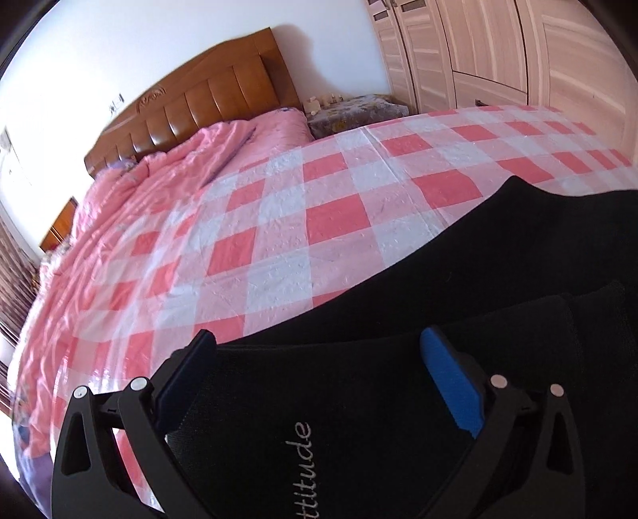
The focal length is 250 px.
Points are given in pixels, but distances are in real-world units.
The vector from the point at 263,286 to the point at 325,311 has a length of 7.9 cm.
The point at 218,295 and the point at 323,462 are 17.1 cm apart.
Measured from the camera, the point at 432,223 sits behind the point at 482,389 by 12.8 cm.
